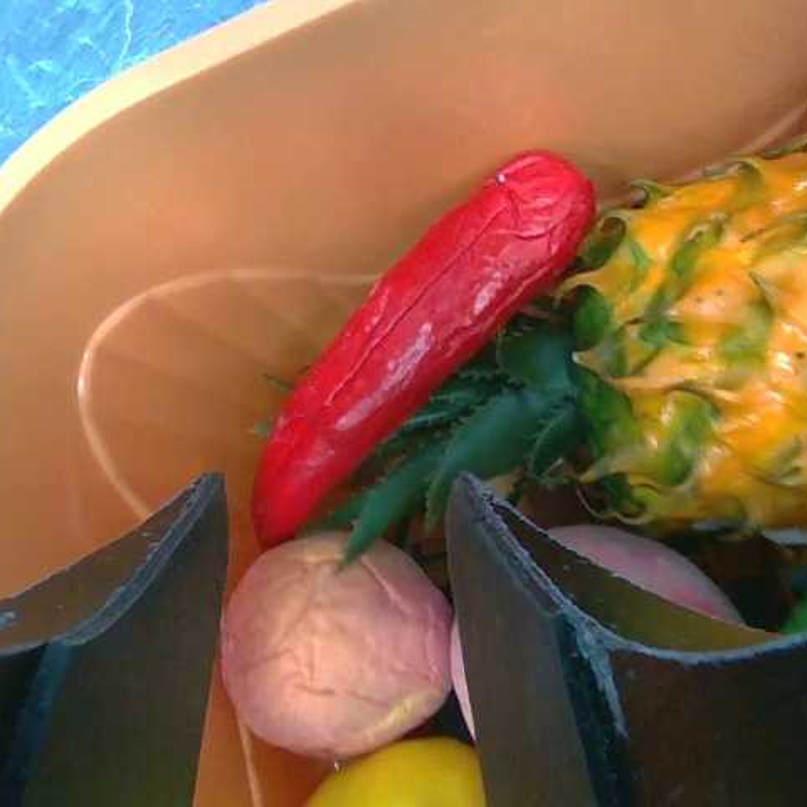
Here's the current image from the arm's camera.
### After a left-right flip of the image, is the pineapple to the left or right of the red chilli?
Left.

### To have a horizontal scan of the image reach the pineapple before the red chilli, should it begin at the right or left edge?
Right.

